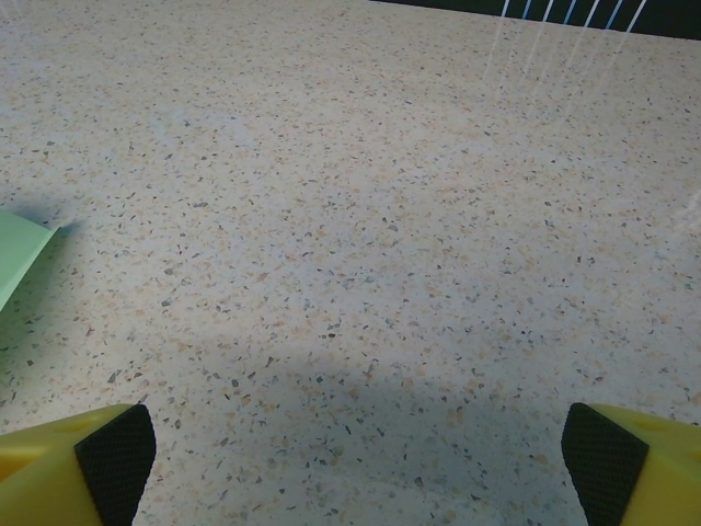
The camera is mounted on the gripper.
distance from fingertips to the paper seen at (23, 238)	196 millimetres.
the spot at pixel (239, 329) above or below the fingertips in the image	Above.
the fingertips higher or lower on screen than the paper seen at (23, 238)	Lower.
